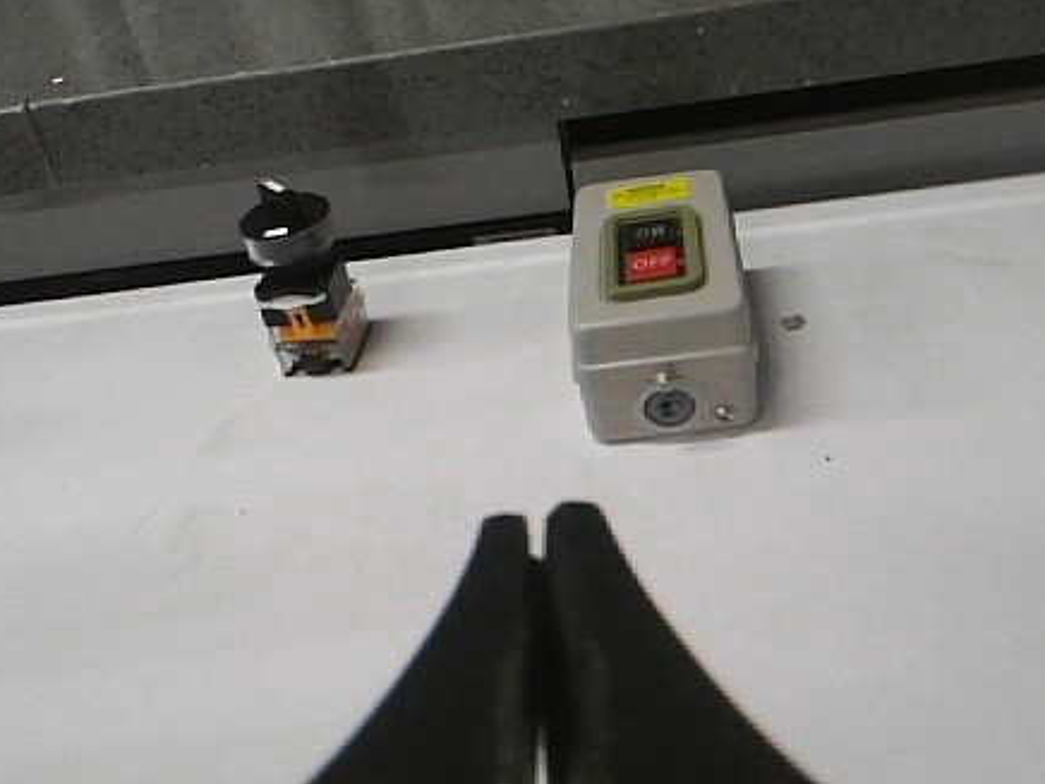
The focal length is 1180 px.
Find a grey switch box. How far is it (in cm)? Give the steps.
Pixel: (667, 353)
Endpoints: (568, 320), (746, 294)
Size in the image = √((746 − 568)² + (320 − 294)²) = 180 px
Physical size ≈ 5.6 cm
Distance from the camera = focal length × physical size ÷ size in the image = 1180 × 5.6 ÷ 180 = 36.7 cm
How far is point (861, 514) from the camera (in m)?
0.347
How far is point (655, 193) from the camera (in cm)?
43.2
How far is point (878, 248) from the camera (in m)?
0.471
